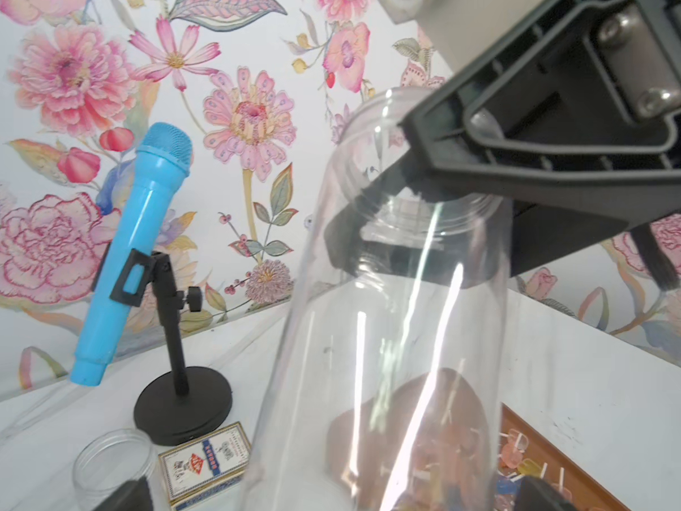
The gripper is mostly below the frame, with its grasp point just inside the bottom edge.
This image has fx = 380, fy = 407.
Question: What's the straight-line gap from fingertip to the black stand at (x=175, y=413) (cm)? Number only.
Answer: 40.0

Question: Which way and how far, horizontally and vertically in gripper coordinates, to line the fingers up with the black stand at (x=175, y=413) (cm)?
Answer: 18.3 left / 23.3 down

